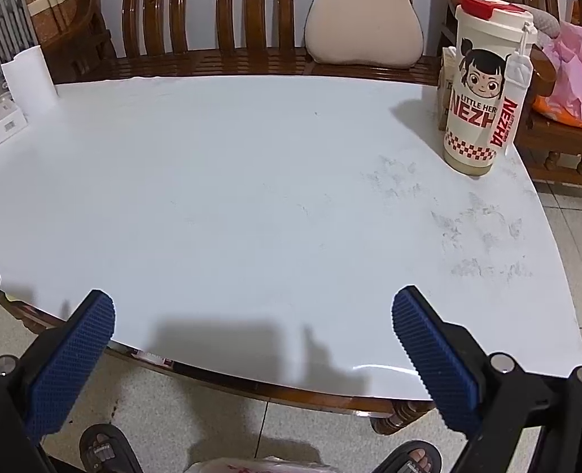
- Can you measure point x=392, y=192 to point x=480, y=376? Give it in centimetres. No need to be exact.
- 30cm
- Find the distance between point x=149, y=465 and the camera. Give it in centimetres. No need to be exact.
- 59cm
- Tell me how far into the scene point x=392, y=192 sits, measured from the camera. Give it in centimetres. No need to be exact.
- 35cm
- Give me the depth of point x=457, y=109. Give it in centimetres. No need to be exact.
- 32cm
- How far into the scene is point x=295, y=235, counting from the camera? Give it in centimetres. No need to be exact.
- 32cm
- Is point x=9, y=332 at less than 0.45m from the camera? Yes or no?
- No
